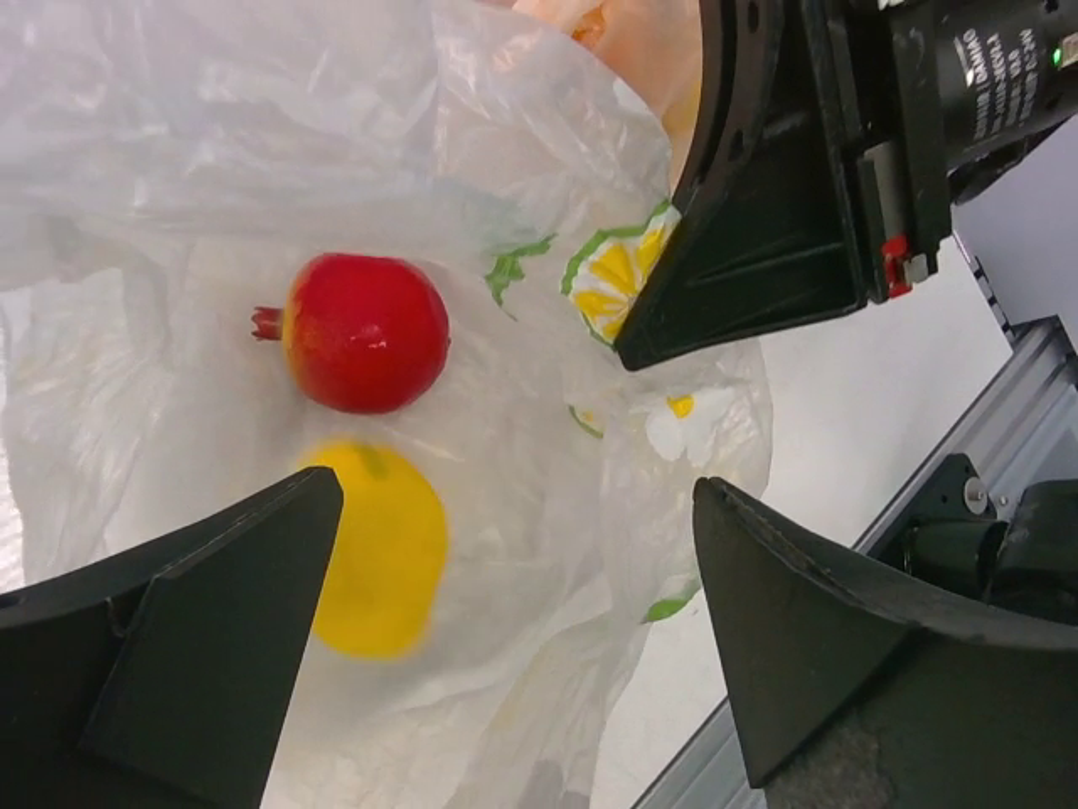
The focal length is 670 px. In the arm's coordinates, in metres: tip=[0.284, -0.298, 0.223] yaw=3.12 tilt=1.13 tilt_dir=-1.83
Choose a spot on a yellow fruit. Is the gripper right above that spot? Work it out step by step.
Yellow fruit: at (379, 548)
Spot straight below the gripper: (356, 513)
Offset right in the picture ≈ 0.012 m
Offset up in the picture ≈ -0.017 m
Picture right, in the arm's axes = (cos(yaw), sin(yaw)) = (cos(3.12), sin(3.12)) = (-1.000, 0.022)
Picture up, in the arm's axes = (-sin(yaw), cos(yaw)) = (-0.022, -1.000)
Move = offset right × picture right + offset up × picture up = 0.012 × (-1.000, 0.022) + (-0.017) × (-0.022, -1.000) = (-0.012, 0.017) m
Target = tip + move = (0.284, -0.298) + (-0.012, 0.017) = (0.272, -0.281) m
Distance to move = √((-0.012)² + 0.017²) = 0.021 m
Lined up (within 0.02 m)? 0.021 ≥ 0.02, so no
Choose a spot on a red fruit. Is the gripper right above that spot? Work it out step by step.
Red fruit: at (362, 332)
Spot straight below the gripper: (356, 513)
Offset right in the picture ≈ -0.012 m
Offset up in the picture ≈ 0.073 m
Picture right, in the arm's axes = (cos(yaw), sin(yaw)) = (cos(3.12), sin(3.12)) = (-1.000, 0.022)
Picture up, in the arm's axes = (-sin(yaw), cos(yaw)) = (-0.022, -1.000)
Move = offset right × picture right + offset up × picture up = -0.012 × (-1.000, 0.022) + 0.073 × (-0.022, -1.000) = (0.010, -0.073) m
Target = tip + move = (0.284, -0.298) + (0.010, -0.073) = (0.294, -0.371) m
Distance to move = √(0.010² + (-0.073)²) = 0.074 m
Lined up (within 0.02 m)? 0.074 ≥ 0.02, so no
